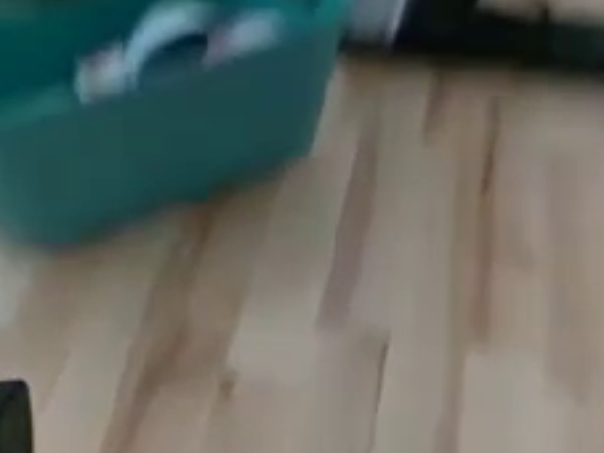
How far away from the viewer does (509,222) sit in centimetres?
57.2

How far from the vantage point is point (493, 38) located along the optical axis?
694 mm

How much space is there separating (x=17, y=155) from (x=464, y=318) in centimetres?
27.2

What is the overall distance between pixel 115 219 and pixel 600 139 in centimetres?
35.1

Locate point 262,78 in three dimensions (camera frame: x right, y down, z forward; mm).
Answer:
(-24, -87, 514)

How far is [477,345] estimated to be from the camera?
499 mm

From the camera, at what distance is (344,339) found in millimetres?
497

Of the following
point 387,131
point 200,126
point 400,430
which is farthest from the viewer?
point 387,131

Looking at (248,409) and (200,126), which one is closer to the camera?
(248,409)

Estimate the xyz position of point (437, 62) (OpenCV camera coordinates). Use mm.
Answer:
(108, -130, 703)

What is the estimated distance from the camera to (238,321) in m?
0.504

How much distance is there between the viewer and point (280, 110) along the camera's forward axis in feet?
1.801

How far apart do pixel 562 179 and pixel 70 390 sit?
1.174 feet

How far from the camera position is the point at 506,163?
0.615 metres

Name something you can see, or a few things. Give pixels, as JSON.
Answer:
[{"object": "teal bin", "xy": [118, 78]}]

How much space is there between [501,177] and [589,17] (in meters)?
0.198

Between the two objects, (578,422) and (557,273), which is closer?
(578,422)

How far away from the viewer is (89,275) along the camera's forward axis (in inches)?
20.74
